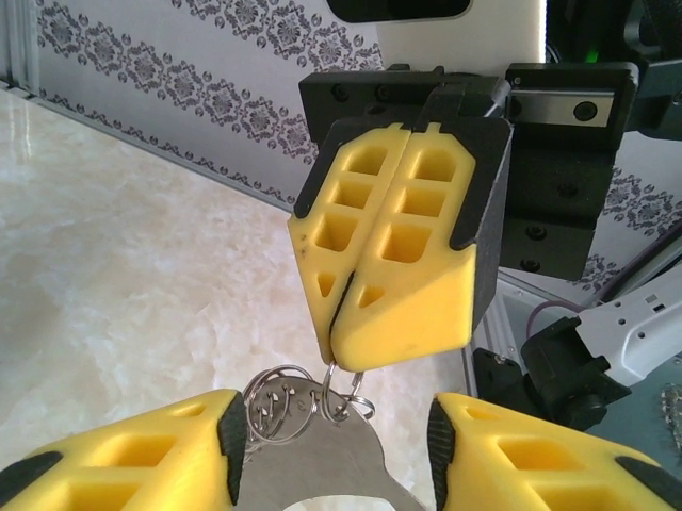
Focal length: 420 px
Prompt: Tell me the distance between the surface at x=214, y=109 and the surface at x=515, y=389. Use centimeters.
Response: Approximately 55.3 centimeters

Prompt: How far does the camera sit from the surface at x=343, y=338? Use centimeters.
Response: Approximately 9.4 centimeters

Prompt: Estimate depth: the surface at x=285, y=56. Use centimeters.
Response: Approximately 56.9 centimeters

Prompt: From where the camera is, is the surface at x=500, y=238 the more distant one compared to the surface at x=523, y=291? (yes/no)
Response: No

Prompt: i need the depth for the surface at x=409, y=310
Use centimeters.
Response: Approximately 9.5 centimeters

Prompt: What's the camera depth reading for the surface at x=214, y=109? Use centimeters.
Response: Approximately 62.6 centimeters

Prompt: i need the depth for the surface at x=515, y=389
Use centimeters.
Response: Approximately 45.4 centimeters

